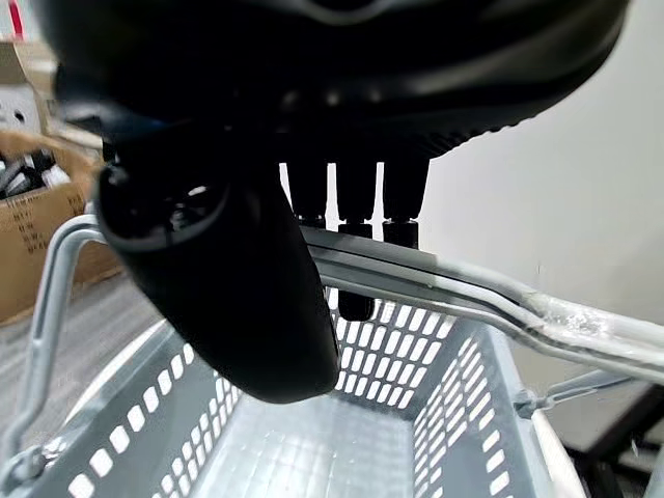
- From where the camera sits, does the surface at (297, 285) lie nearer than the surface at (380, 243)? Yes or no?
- yes
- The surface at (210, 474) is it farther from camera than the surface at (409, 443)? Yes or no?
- no
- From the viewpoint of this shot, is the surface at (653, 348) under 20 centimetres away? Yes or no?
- yes
